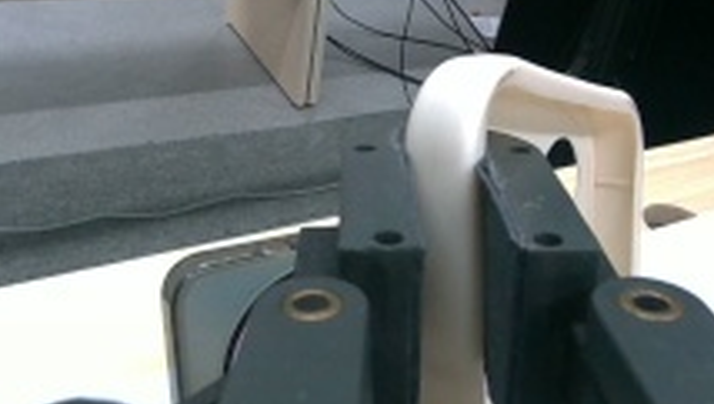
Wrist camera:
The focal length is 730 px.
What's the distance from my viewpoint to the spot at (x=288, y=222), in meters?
about 1.51 m
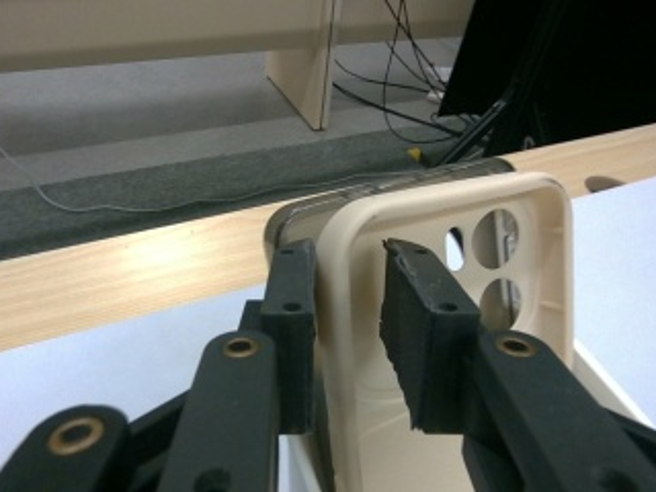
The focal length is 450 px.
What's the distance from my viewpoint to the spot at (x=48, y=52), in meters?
about 1.22 m
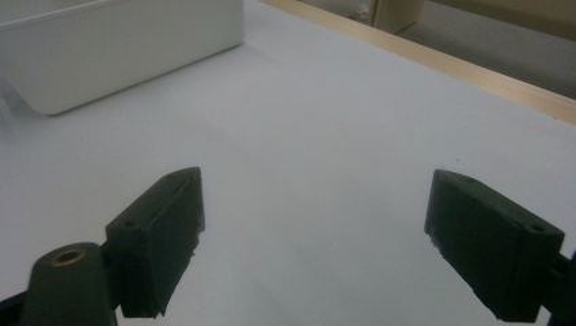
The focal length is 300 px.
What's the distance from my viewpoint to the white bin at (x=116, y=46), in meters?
about 0.30 m
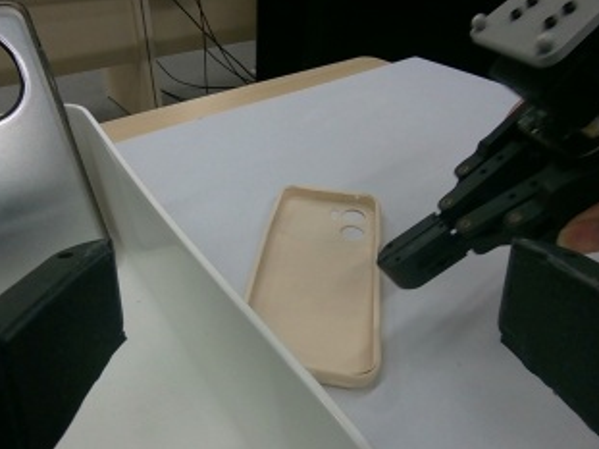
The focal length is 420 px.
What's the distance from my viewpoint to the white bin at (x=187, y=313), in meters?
about 0.20 m
